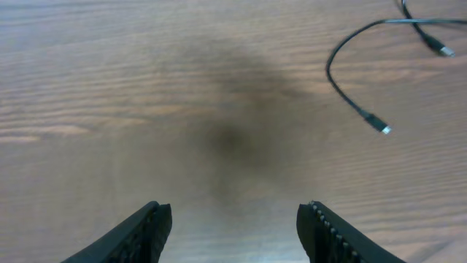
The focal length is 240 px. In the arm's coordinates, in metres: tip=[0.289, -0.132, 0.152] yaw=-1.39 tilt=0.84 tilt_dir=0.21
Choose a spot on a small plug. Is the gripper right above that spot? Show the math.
Small plug: at (378, 124)
Where the gripper would land: (238, 222)
Offset right in the image ≈ 0.163 m
Offset up in the image ≈ 0.106 m
Image right, in the arm's axes = (cos(yaw), sin(yaw)) = (cos(-1.39), sin(-1.39)) = (0.180, -0.984)
Image up, in the arm's axes = (-sin(yaw), cos(yaw)) = (0.984, 0.180)
Move = offset right × image right + offset up × image up = 0.163 × (0.180, -0.984) + 0.106 × (0.984, 0.180) = (0.134, -0.141) m
Target = tip + move = (0.289, -0.132) + (0.134, -0.141) = (0.423, -0.273) m
Distance to move = √(0.134² + (-0.141)²) = 0.195 m
Lined up (within 0.02 m)? 0.195 ≥ 0.02, so no
